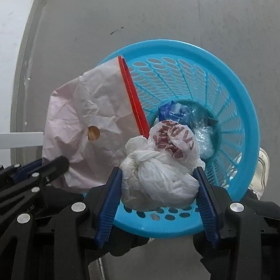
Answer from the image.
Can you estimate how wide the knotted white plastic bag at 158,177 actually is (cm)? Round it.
5 cm
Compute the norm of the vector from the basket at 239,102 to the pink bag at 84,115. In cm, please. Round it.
17 cm
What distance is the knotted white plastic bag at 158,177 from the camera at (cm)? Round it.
11 cm
